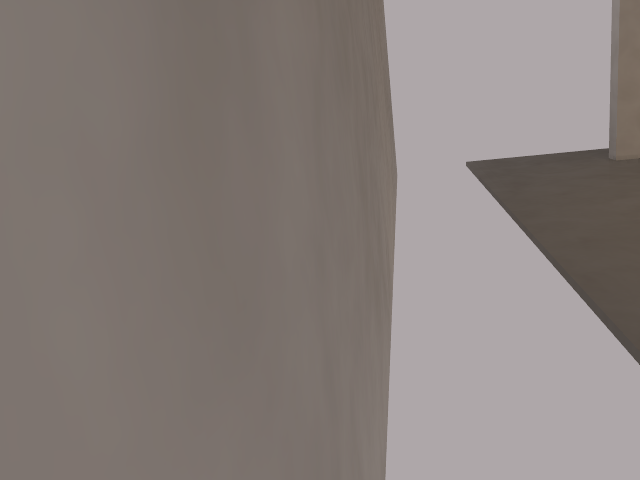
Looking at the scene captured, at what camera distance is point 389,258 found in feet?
8.37

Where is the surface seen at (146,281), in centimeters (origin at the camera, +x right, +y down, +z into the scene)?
(-7.3, 1.8, 22.6)

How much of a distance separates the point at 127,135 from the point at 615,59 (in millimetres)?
6222

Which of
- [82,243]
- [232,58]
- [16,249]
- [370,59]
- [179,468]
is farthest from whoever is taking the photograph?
[370,59]

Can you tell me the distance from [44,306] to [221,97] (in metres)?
0.21

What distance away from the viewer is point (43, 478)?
0.16 meters

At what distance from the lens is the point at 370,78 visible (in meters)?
2.07

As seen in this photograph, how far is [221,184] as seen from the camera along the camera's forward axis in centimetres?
32.6

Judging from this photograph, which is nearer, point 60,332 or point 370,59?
point 60,332

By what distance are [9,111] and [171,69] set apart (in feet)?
0.40

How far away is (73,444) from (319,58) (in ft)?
2.25

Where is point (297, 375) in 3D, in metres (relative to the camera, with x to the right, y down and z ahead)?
(-0.021, 0.124, 0.487)

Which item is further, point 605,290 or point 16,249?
point 605,290

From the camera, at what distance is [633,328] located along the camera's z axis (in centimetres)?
199.0

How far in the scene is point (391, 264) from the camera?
107.40 inches

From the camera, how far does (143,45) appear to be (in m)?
0.24

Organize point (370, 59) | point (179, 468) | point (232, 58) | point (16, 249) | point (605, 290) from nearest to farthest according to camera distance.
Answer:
1. point (16, 249)
2. point (179, 468)
3. point (232, 58)
4. point (370, 59)
5. point (605, 290)

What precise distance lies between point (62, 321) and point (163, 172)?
0.10 m

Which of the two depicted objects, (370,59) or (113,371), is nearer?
(113,371)

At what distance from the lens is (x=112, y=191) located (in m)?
0.20

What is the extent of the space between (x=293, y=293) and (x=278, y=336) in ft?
0.23

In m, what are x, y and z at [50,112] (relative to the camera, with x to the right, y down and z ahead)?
(-0.087, -0.041, 0.173)

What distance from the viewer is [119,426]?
0.20 m
